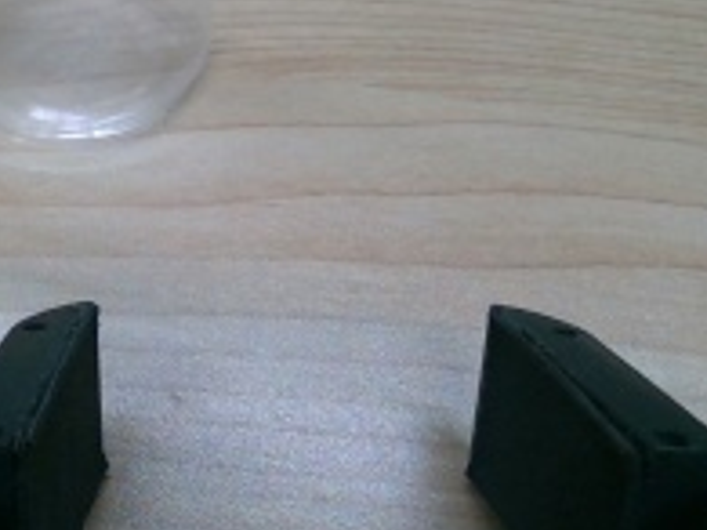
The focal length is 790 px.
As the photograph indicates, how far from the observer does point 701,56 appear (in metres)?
0.17

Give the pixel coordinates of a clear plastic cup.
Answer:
(59,12)

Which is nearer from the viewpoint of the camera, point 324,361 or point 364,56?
point 324,361

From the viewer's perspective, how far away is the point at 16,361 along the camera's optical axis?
0.07 m

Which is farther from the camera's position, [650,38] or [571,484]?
[650,38]

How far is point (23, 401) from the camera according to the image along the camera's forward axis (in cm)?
6.6

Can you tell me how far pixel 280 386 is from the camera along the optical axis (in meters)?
0.11

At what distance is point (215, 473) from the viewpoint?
105 millimetres

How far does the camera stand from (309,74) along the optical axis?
0.15 meters

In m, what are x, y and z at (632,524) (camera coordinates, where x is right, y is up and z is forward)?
(0.023, -0.022, 0.069)

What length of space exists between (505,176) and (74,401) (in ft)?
0.29

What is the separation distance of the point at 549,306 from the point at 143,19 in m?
0.08

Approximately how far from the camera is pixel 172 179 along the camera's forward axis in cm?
13.2

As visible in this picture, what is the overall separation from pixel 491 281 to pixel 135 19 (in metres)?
0.07

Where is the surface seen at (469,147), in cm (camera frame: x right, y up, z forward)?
(2.0, 2.1, 14.6)

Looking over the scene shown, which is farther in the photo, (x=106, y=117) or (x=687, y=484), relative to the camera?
(x=106, y=117)

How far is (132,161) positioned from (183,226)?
0.02 meters

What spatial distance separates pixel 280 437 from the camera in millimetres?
110
